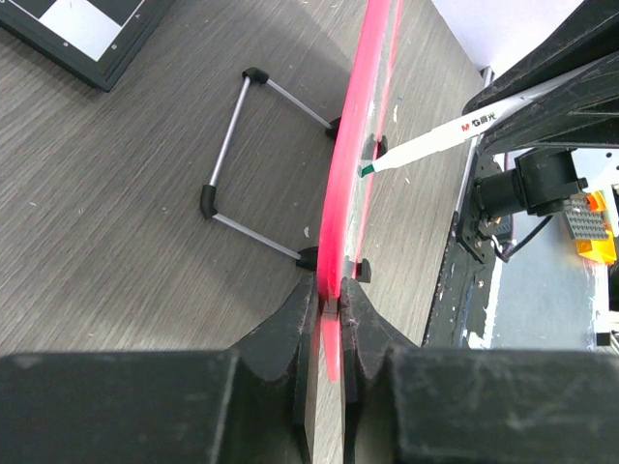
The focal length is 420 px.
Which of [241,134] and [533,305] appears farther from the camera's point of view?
[533,305]

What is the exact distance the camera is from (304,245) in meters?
0.383

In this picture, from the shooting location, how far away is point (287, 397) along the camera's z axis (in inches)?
2.75

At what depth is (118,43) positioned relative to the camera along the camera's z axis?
0.291 m

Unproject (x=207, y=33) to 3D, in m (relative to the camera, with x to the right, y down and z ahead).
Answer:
(-0.088, -0.172, 0.366)

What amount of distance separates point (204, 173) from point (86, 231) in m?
0.097

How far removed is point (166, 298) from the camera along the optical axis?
29.4 cm

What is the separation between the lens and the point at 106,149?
291mm

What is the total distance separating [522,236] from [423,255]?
307 mm

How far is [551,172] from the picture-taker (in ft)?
1.635

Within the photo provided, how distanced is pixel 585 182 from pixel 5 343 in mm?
558

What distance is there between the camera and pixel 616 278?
3.210 meters

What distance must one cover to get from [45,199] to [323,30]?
343 mm

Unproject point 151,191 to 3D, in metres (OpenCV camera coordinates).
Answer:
(-0.112, -0.029, 0.304)

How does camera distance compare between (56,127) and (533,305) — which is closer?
(56,127)

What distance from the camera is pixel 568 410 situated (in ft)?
0.098

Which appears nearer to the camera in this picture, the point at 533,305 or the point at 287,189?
the point at 287,189

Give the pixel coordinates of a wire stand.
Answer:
(228, 134)
